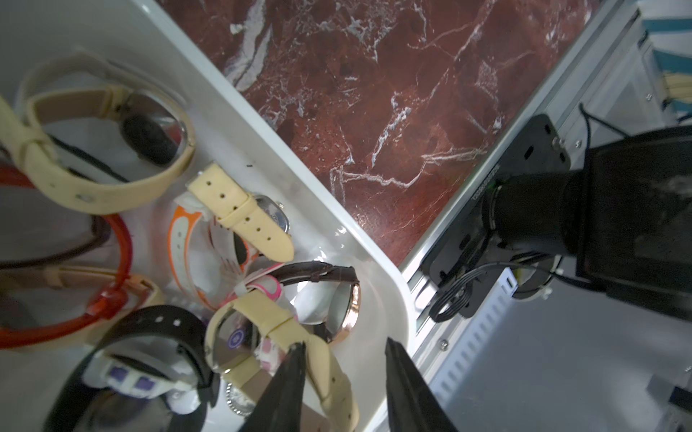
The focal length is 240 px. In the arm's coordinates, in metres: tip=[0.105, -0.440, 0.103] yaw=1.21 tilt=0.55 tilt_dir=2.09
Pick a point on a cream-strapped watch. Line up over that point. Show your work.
Cream-strapped watch: pixel (275, 326)
Spot straight below the gripper: (306, 290)
Error right in the picture: about -0.024 m
Error up in the picture: about 0.005 m, after correcting for the viewing angle (in raw pixels, the point is below the landing spot)
Picture right, in the arm's axes = (cos(yaw), sin(yaw)) = (cos(1.21), sin(1.21)) = (0.353, 0.936)
Picture up, in the arm's axes = (-sin(yaw), cos(yaw)) = (-0.936, 0.353)
Move = error right * picture right + error up * picture up = -0.024 * (0.353, 0.936) + 0.005 * (-0.936, 0.353) = (-0.013, -0.021) m
New position = tip + move = (0.105, -0.440) + (-0.013, -0.021) = (0.092, -0.461) m
Distance to move = sqrt((-0.013)^2 + (-0.021)^2) = 0.025 m
Lined up already (within 0.02 m)? 0.025 >= 0.02, so no
